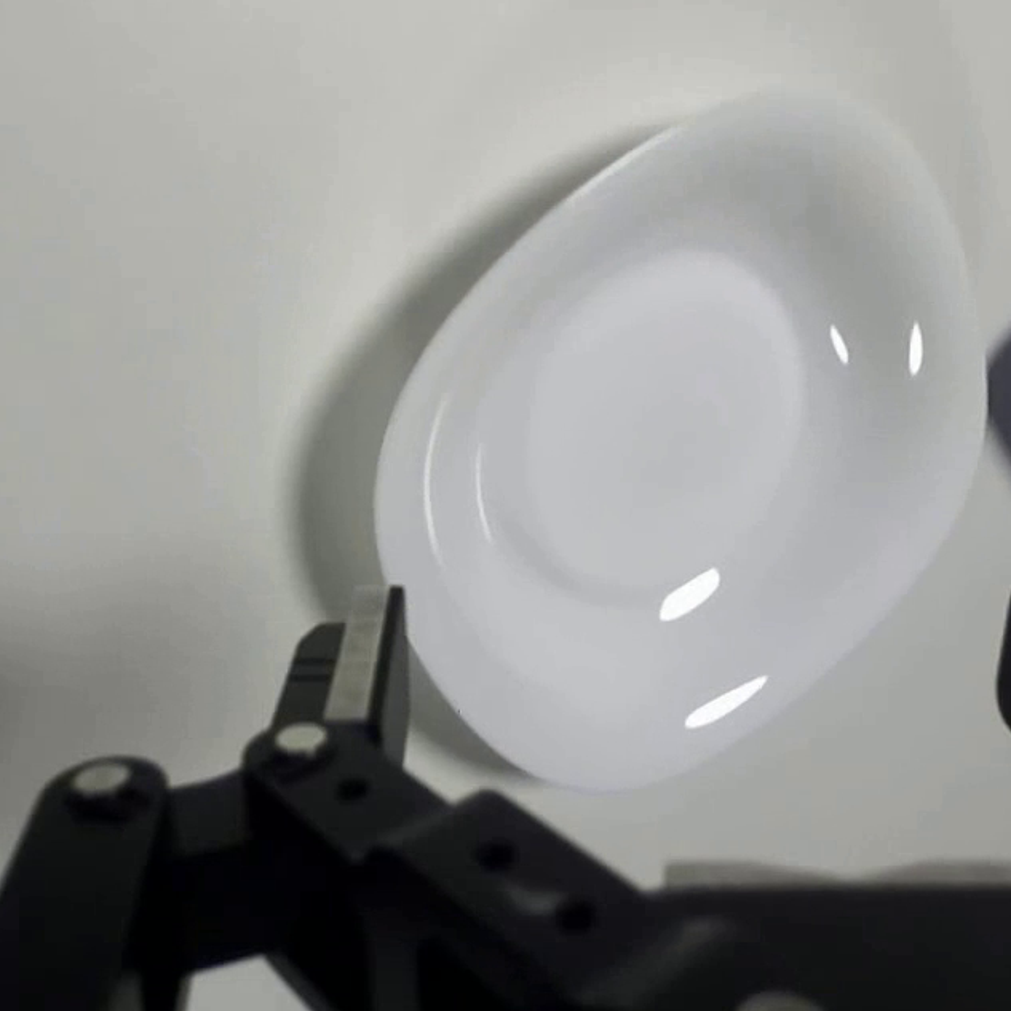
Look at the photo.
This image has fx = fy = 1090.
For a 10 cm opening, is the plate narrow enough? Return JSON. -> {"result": false}
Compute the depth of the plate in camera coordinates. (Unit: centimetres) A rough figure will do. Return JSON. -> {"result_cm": 37}
